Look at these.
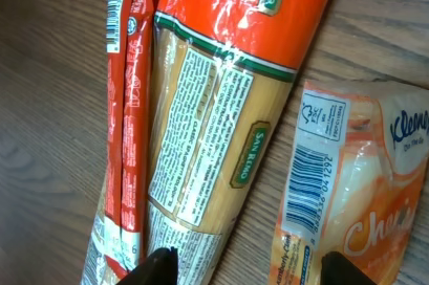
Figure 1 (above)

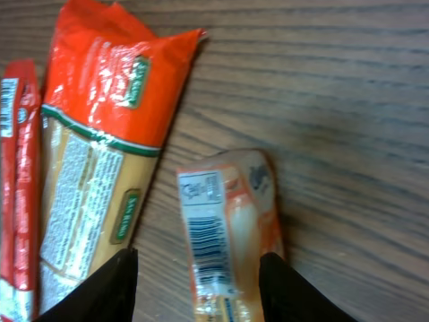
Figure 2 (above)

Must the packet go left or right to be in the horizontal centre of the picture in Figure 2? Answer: right
